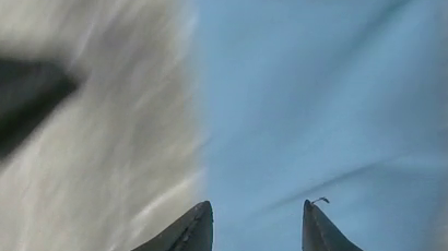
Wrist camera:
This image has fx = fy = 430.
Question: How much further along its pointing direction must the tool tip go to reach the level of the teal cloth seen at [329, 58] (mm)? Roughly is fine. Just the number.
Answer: 112

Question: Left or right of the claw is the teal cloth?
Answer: right

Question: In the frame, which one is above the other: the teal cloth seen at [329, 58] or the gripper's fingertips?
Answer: the teal cloth seen at [329, 58]

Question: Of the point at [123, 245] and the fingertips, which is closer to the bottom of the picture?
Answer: the point at [123, 245]

